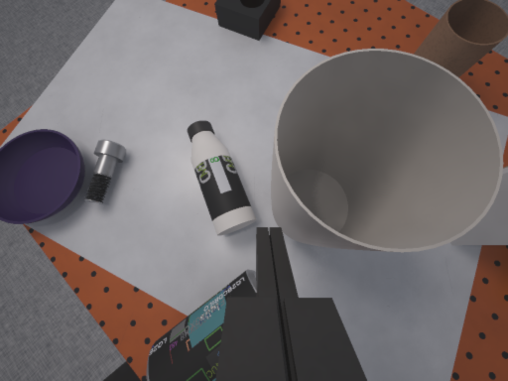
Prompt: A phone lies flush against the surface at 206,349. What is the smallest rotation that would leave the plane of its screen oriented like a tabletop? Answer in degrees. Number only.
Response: 17

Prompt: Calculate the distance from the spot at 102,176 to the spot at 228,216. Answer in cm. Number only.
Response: 16

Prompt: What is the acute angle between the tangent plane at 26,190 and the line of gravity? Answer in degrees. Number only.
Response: 90

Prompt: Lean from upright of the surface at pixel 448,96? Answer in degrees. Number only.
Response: 0

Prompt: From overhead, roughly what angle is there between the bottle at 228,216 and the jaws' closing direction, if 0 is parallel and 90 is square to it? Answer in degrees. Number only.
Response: 68

